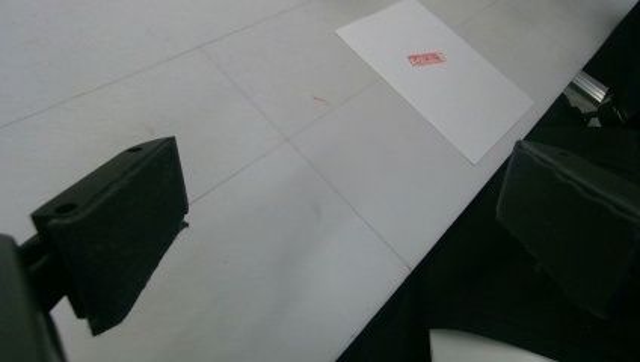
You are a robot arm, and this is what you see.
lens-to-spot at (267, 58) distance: 23.3 cm
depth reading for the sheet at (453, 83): 26.8 cm
